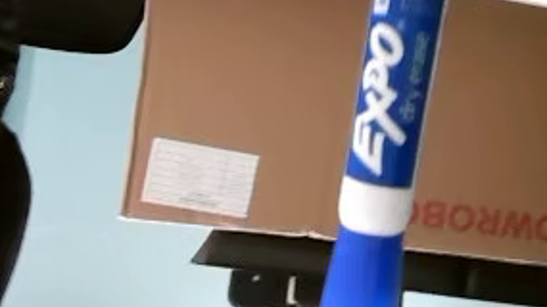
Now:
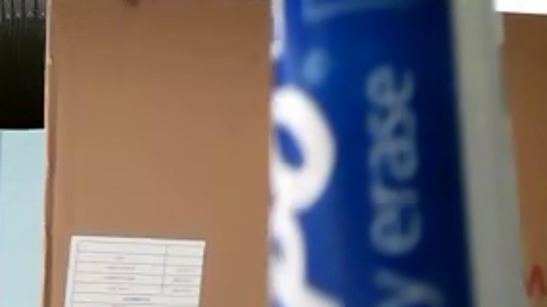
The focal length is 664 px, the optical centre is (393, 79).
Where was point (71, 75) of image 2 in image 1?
[167, 8]
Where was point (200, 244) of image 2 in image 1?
[255, 158]
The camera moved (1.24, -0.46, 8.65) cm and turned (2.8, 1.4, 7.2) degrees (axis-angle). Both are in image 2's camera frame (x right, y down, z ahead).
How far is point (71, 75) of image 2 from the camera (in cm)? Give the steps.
Same point in image 1: (167, 8)
Lens distortion: small
Corrected for the turn = (167, 8) rotated by (-2.8, -1.4, -7.2) degrees = (144, 70)
Shift in x = 144 - 71 = 73 px
Pixels from centre = 144 - 393 = -249 px
Depth = (focal length * move right - pixels from centre * move ahead) / shift = (664 * 1.24 - (-249) * 8.65) / 73 = (823.36 - (-2153.85)) / 73 = 2977.21 / 73 = 40.8 cm
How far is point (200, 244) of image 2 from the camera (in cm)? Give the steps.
Same point in image 1: (255, 158)
Lens distortion: small
Corrected for the turn = (255, 158) rotated by (-2.8, -1.4, -7.2) degrees = (250, 210)
Shift in x = 250 - 200 = 50 px
Pixels from centre = 250 - 393 = -143 px
Depth = (focal length * move right - pixels from centre * move ahead) / shift = (664 * 1.24 - (-143) * 8.65) / 50 = (823.36 - (-1236.95)) / 50 = 2060.31 / 50 = 41.2 cm
